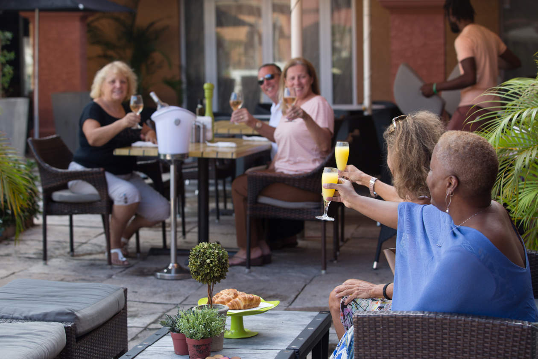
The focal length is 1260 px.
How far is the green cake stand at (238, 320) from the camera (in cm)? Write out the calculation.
Edge pixels: (198, 301), (280, 302)
Physical span ~ 28.5 cm
Span in pixels = sqrt((280 - 198)**2 + (302 - 301)**2) = 82 px
Distance from the camera = focal length * physical span / span in pixels = 1260 * 28.5 / 82 = 437.9 cm
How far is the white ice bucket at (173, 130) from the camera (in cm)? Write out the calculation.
Edge pixels: (173, 105), (173, 154)
Physical span ~ 30.0 cm
Span in pixels = 154 - 105 = 49 px
Distance from the camera = focal length * physical span / span in pixels = 1260 * 30.0 / 49 = 771.4 cm
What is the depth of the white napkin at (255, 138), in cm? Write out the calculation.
Edge pixels: (242, 138), (268, 139)
Physical span ~ 20.6 cm
Span in pixels = sqrt((268 - 242)**2 + (139 - 138)**2) = 26 px
Distance from the camera = focal length * physical span / span in pixels = 1260 * 20.6 / 26 = 998.3 cm
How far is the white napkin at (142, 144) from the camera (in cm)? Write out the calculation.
Edge pixels: (131, 144), (157, 145)
Physical span ~ 17.7 cm
Span in pixels = sqrt((157 - 131)**2 + (145 - 144)**2) = 26 px
Distance from the camera = focal length * physical span / span in pixels = 1260 * 17.7 / 26 = 857.8 cm
